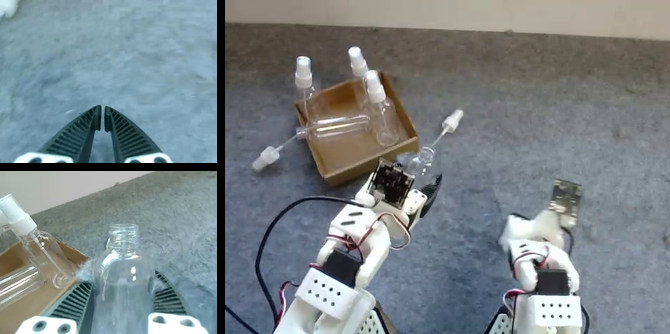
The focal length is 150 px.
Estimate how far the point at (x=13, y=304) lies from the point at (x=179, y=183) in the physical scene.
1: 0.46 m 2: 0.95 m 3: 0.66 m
1
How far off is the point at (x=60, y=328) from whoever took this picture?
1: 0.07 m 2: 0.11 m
1
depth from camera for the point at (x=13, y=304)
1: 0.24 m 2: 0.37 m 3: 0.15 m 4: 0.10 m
1
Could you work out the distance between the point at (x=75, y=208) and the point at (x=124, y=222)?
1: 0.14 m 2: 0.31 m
1
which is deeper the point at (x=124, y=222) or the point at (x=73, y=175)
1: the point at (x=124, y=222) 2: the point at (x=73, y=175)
2
